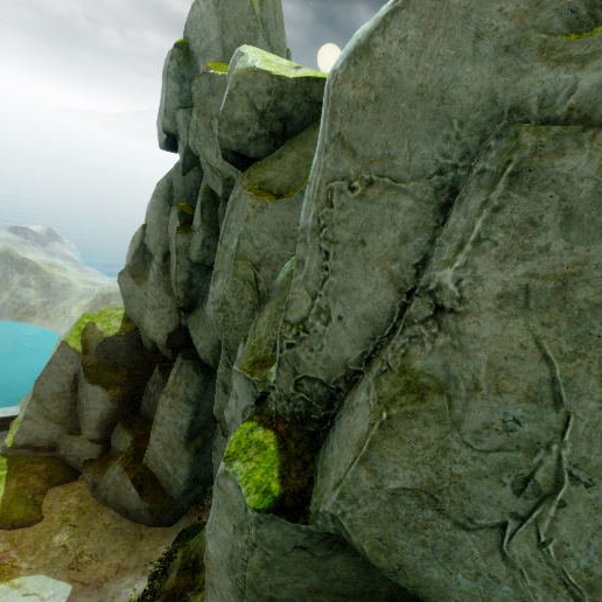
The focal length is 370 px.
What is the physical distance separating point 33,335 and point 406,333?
177 feet

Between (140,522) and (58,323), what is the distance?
131ft

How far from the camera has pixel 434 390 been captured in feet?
8.35

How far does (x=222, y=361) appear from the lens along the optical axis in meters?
7.03

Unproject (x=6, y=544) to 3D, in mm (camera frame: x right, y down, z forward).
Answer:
(-10174, 8451, 13414)

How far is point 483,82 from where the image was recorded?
257 centimetres

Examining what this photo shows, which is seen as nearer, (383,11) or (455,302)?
(455,302)

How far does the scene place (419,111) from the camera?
2.76m

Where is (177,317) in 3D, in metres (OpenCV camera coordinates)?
(-4.78, 0.67, 14.92)

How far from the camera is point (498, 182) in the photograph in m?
2.25

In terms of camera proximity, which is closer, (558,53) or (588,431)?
(588,431)

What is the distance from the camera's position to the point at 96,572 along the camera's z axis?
1315 cm

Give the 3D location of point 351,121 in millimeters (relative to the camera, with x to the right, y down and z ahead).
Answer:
(414, -1432, 2997)

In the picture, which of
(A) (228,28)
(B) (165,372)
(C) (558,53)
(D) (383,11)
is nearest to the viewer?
(C) (558,53)

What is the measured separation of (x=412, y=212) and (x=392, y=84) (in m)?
0.96

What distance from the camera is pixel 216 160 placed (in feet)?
30.8

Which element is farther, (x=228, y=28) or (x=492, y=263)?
(x=228, y=28)

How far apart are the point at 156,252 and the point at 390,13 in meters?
13.4

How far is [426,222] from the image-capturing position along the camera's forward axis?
2.84 metres

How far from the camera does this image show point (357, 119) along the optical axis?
2.97m

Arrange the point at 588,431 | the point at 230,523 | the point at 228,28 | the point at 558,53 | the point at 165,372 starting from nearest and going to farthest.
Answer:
1. the point at 588,431
2. the point at 558,53
3. the point at 230,523
4. the point at 228,28
5. the point at 165,372

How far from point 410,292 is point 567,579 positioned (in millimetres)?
2080

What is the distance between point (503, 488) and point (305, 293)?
215 cm
